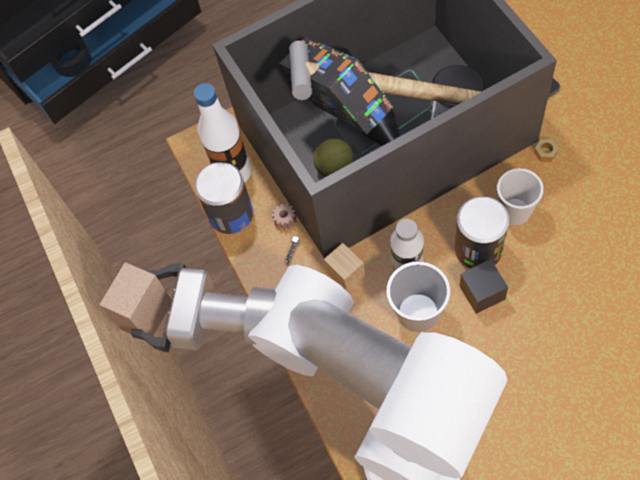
Compute the depth of the bottle seen at x=220, y=132 in camera coordinates. (in meters) 1.4 m
How far do you reckon point x=601, y=468 is from the cup seen at x=519, y=194 (meters)? 0.4 m
Tell me the distance from the viewpoint to the cup seen at x=519, y=194. (in meters) 1.4 m
Depth check: which is nearer the camera, point x=441, y=391 or point x=348, y=63? point x=441, y=391
Determine the distance from the can seen at x=224, y=197 to the bottle seen at x=220, y=132. (in meters) 0.1 m
I need the actual distance from the box seen at x=136, y=300 to point x=342, y=362, not the on-screen one. (in meters) 0.3 m
